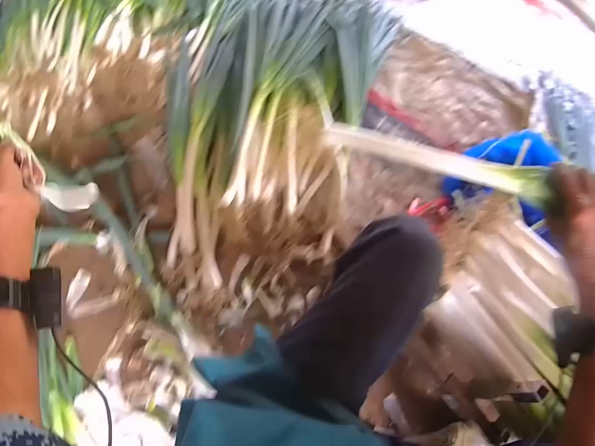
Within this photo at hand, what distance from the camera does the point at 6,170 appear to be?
341mm

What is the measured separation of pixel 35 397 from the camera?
287 mm

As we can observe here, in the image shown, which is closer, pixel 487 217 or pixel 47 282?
pixel 47 282

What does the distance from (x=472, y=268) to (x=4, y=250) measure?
70.6 cm

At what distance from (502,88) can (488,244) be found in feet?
2.97

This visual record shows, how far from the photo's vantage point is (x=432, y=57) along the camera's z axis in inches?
48.33

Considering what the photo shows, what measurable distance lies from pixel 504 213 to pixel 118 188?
0.99 meters

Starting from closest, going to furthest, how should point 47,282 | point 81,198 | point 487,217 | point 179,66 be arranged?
1. point 47,282
2. point 81,198
3. point 487,217
4. point 179,66

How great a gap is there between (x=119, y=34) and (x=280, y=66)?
531 mm

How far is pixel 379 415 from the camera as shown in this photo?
0.81 meters

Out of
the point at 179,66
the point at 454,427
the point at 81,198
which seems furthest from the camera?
the point at 179,66

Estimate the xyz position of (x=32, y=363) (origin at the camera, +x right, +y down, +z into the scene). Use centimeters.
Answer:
(-27.4, 15.3, 30.1)

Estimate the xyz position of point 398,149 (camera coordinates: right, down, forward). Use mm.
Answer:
(128, -89, 443)

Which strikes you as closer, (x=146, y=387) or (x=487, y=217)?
(x=487, y=217)

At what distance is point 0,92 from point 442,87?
1.60 meters

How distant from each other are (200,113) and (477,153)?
0.81 m

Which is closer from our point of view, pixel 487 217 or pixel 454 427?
pixel 487 217

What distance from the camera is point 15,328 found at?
290mm

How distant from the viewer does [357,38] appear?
1069mm

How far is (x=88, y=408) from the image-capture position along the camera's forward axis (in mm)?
732

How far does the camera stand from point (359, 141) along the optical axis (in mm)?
457

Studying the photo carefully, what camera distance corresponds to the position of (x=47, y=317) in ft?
1.04

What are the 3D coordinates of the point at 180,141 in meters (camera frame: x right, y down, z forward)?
(-0.307, -0.221, 0.949)
